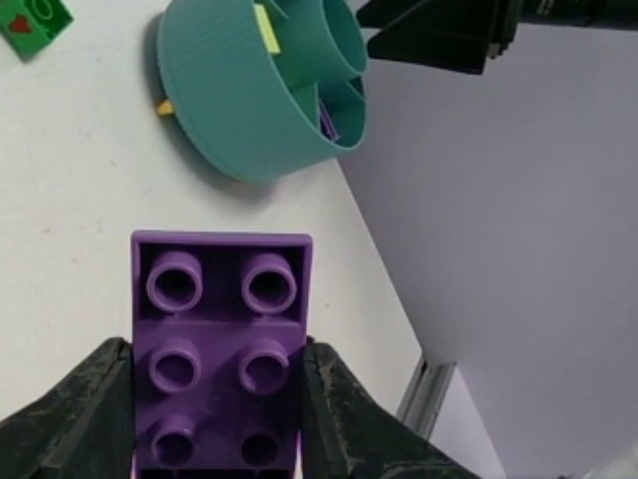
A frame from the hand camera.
Question: Quick one: depth of the spot at (428, 378)? No need to be exact.
Answer: 820 mm

Question: From where this photo was taken, how far away is the spot at (631, 135)? No need to be exact.
Answer: 719 mm

Question: What distance is the spot at (410, 441) from the camera at? No need to be exact.
Answer: 94 mm

Question: Which is nearest the camera out of the spot at (518, 165) and the spot at (395, 25)?
Answer: the spot at (395, 25)

